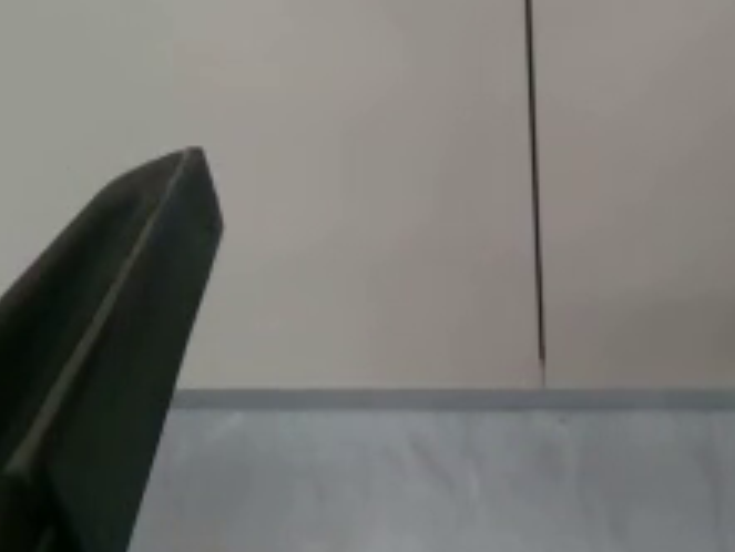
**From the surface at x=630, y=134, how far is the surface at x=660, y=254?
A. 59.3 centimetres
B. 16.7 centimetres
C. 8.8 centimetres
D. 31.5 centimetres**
C. 8.8 centimetres

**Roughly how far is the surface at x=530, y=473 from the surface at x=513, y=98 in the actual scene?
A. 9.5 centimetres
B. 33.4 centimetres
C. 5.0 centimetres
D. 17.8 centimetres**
B. 33.4 centimetres

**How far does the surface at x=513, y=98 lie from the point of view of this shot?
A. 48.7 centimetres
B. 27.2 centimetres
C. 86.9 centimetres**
A. 48.7 centimetres

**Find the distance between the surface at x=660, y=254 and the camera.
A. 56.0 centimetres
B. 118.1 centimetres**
A. 56.0 centimetres

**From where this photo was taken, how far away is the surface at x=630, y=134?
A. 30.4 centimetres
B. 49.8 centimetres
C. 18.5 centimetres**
B. 49.8 centimetres

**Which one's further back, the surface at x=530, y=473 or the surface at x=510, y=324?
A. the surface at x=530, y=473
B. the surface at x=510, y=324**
A. the surface at x=530, y=473

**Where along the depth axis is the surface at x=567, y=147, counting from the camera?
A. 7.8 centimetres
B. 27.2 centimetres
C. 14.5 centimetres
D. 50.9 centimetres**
D. 50.9 centimetres

